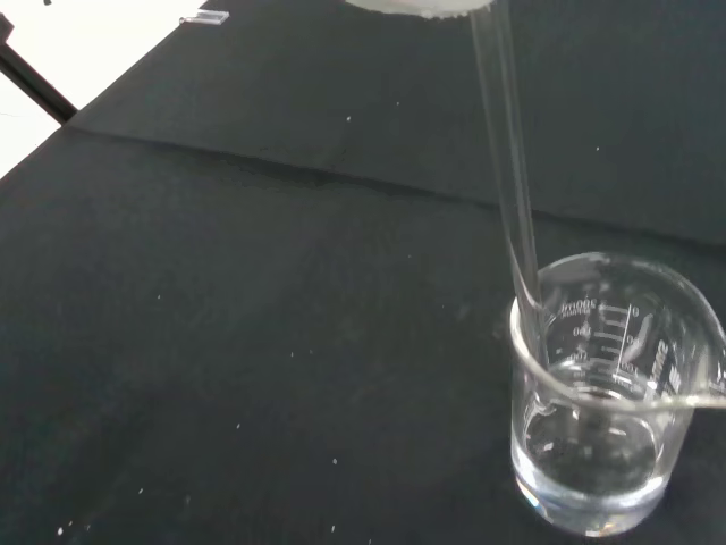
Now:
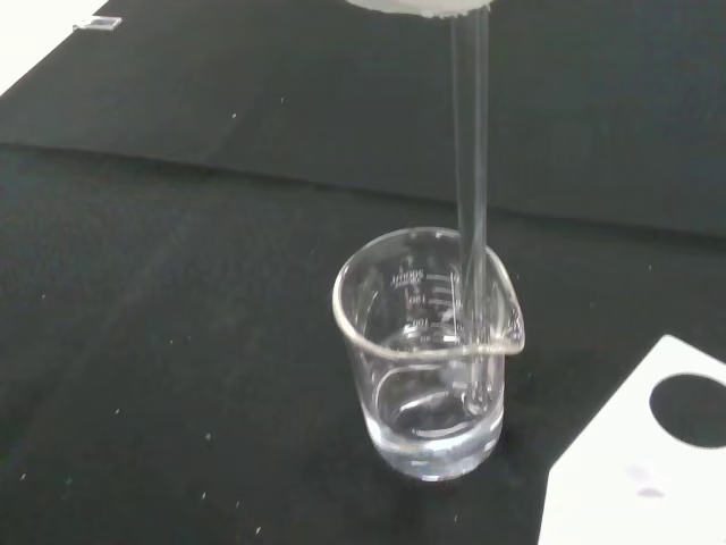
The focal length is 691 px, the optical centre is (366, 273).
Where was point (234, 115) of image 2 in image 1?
[348, 118]
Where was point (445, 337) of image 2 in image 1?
[614, 376]
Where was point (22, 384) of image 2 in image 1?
[138, 389]
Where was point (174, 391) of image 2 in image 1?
[296, 408]
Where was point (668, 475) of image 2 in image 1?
out of view
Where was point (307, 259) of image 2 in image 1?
[433, 275]
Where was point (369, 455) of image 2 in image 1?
[513, 498]
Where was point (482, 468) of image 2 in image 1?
[646, 526]
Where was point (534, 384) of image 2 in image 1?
[698, 433]
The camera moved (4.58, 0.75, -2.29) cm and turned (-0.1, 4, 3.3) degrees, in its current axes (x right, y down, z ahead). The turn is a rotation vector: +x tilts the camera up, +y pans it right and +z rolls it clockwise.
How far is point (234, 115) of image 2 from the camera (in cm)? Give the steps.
Same point in image 1: (348, 118)
Lens distortion: small
With the camera's turn undone = (348, 118) rotated by (0.1, -4, -3.3) degrees = (291, 119)
Disparity in x = 291 − 234 = 57 px
Pixels from centre = 291 − 366 = -75 px
Depth = (focal length × move right − pixels from centre × move ahead) / disparity = (691 × 4.58 − (-75) × (-2.29)) / 57 = (3164.78 − 171.75) / 57 = 2993.03 / 57 = 52.5 cm
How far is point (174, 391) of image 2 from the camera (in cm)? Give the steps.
Same point in image 1: (296, 408)
Lens distortion: small
With the camera's turn undone = (296, 408) rotated by (0.1, -4, -3.3) degrees = (255, 413)
Disparity in x = 255 − 174 = 81 px
Pixels from centre = 255 − 366 = -111 px
Depth = (focal length × move right − pixels from centre × move ahead) / disparity = (691 × 4.58 − (-111) × (-2.29)) / 81 = (3164.78 − 254.19) / 81 = 2910.59 / 81 = 35.9 cm
